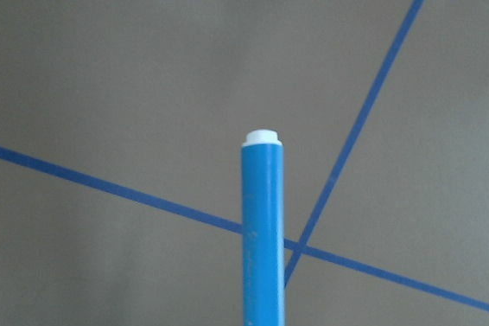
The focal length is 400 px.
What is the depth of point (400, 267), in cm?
48.0
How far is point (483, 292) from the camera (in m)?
0.529
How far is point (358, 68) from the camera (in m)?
0.377
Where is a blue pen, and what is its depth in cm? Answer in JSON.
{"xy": [262, 149], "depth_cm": 13.5}
